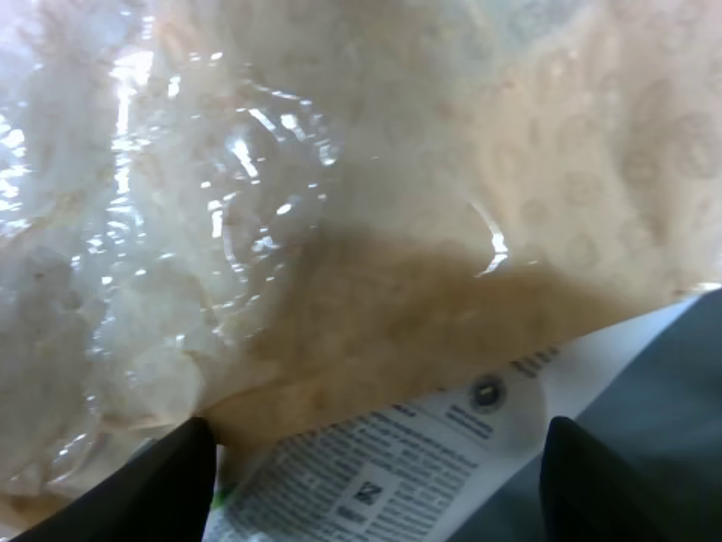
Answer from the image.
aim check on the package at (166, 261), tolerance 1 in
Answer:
no
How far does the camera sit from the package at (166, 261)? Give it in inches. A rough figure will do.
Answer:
3 in
